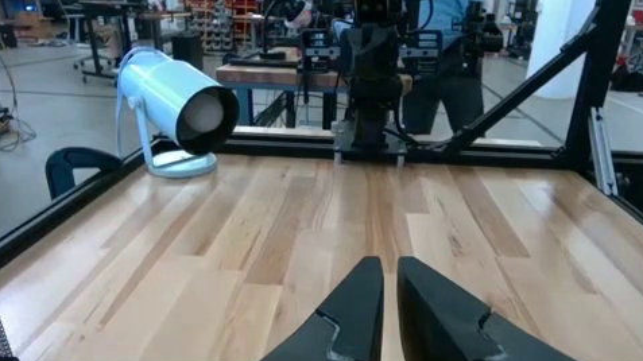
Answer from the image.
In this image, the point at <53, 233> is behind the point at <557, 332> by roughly 16 cm.
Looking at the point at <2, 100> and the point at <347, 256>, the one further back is the point at <2, 100>.
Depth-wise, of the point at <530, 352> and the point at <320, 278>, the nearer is the point at <530, 352>.
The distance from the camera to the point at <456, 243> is 50 cm.
